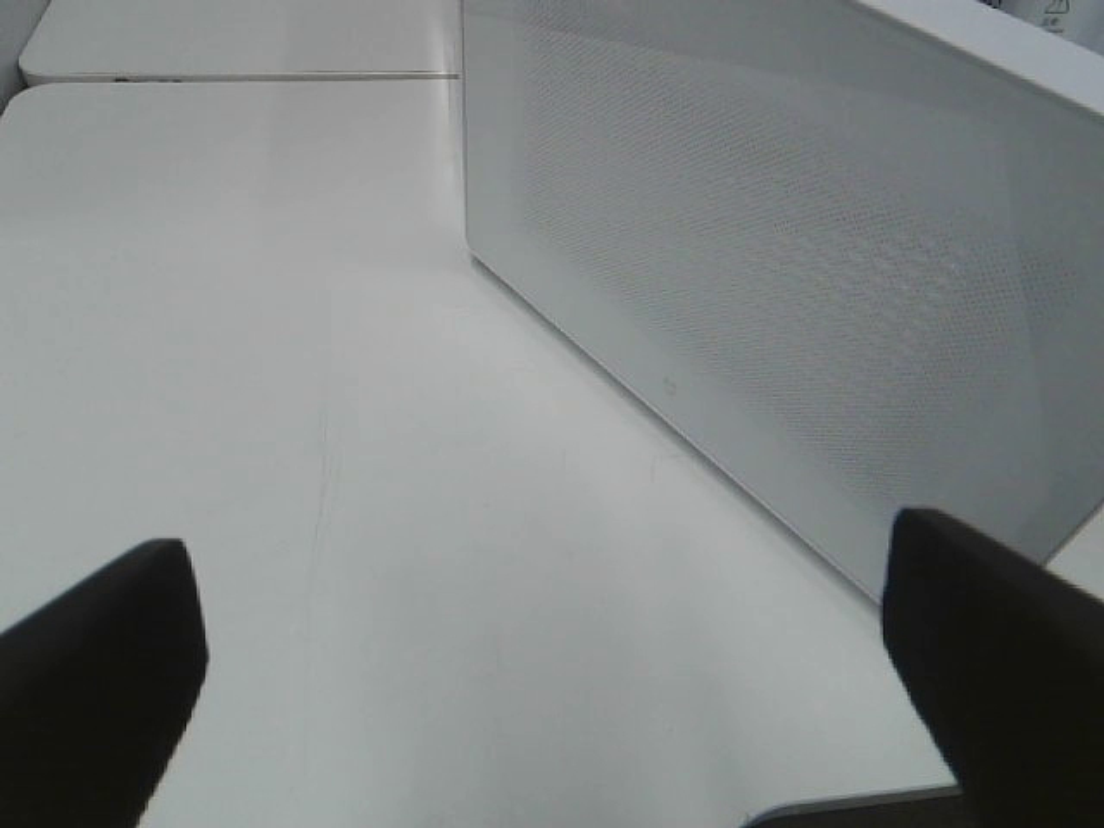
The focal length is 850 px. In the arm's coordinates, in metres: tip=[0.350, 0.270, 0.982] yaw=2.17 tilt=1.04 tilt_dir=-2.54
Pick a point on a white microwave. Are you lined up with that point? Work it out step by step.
White microwave: at (811, 216)
Going straight down, the gripper lands: below the image
Error right in the image ≈ 0.100 m
Error up in the image ≈ 0.194 m
Image right, in the arm's axes = (cos(yaw), sin(yaw)) = (cos(2.17), sin(2.17)) = (-0.564, 0.826)
Image up, in the arm's axes = (-sin(yaw), cos(yaw)) = (-0.826, -0.564)
Move = error right × image right + error up × image up = 0.100 × (-0.564, 0.826) + 0.194 × (-0.826, -0.564) = (-0.217, -0.027) m
Target = tip + move = (0.350, 0.270) + (-0.217, -0.027) = (0.133, 0.243) m
Length of the move = √((-0.217)² + (-0.027)²) = 0.219 m
Lined up (within 0.02 m)? 0.219 ≥ 0.02, so no
